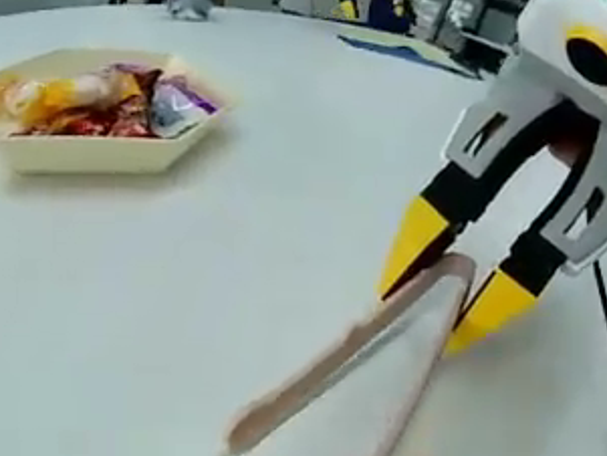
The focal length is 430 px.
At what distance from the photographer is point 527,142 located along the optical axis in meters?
0.175

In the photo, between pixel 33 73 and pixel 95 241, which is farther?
pixel 33 73

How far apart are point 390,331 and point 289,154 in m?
0.179

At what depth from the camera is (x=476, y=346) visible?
0.203m

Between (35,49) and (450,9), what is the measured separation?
5.459 meters

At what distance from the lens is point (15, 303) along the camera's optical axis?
151mm

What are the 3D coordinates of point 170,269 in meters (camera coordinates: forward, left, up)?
(0.193, 0.063, -0.018)

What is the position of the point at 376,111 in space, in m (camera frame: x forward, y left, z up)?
(0.498, -0.084, 0.141)

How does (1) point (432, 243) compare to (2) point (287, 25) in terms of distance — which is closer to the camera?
(1) point (432, 243)

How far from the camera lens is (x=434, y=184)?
183 mm

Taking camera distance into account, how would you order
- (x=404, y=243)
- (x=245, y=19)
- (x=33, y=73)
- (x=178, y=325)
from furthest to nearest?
(x=245, y=19)
(x=33, y=73)
(x=404, y=243)
(x=178, y=325)

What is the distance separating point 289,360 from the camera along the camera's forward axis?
16.7 cm

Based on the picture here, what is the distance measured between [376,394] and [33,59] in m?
0.366

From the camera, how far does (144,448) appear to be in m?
0.120

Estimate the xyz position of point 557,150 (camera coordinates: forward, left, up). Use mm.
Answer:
(188, -127, 43)

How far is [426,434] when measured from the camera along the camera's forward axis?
0.151 m

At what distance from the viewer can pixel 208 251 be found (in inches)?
8.33

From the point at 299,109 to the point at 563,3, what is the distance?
0.332 m

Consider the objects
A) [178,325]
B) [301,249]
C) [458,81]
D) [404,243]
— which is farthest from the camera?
[458,81]

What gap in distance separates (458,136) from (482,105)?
19 millimetres

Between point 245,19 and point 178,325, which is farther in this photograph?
point 245,19

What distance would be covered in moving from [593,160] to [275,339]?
0.158 m

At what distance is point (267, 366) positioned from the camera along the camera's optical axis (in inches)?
6.41
